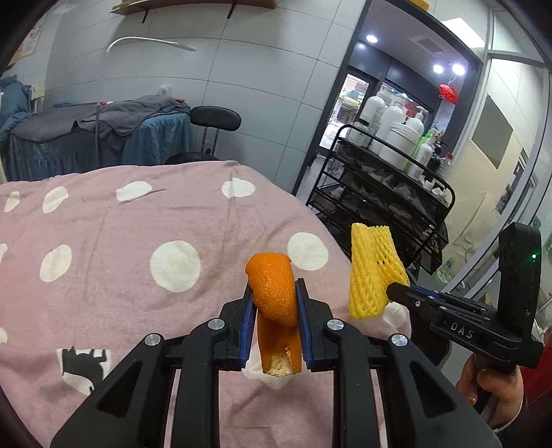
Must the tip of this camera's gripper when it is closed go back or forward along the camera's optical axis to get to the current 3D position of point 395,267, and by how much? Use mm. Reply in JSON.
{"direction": "forward", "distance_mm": 47}

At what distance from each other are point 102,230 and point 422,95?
523.5 centimetres

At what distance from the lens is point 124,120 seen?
586 millimetres

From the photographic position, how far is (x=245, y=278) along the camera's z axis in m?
0.28

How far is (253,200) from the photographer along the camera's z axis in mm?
362

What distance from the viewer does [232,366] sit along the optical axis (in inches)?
2.56

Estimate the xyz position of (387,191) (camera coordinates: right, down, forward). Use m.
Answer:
(0.378, -0.135, 0.651)

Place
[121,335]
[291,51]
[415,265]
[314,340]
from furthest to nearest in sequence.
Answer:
[291,51] > [415,265] > [121,335] > [314,340]

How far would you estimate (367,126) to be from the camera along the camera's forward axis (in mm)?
671

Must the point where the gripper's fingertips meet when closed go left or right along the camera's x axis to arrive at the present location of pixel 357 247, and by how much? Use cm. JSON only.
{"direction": "right", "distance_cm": 7.0}

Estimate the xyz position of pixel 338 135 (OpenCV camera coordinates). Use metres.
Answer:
(0.220, -0.340, 0.682)

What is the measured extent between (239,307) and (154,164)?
951 millimetres

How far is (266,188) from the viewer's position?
41.3 centimetres

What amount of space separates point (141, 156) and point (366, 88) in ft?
14.19

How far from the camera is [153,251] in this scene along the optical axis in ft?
0.80

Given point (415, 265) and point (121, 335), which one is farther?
point (415, 265)

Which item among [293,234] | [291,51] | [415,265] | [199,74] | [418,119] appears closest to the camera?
[293,234]

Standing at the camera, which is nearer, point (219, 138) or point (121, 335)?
point (121, 335)

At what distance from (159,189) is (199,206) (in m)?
0.09

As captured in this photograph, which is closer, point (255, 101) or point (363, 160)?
point (363, 160)

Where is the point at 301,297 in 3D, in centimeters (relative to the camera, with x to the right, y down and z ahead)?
(1.2, 3.3, 10.1)

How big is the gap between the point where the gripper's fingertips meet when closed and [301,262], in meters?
0.17

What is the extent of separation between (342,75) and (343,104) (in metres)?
2.88

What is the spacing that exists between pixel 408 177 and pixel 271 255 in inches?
26.52

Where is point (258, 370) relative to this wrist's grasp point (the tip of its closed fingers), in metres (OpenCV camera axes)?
(-0.018, 0.106, 0.048)

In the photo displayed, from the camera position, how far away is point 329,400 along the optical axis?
0.15 metres

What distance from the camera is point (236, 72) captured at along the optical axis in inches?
38.89
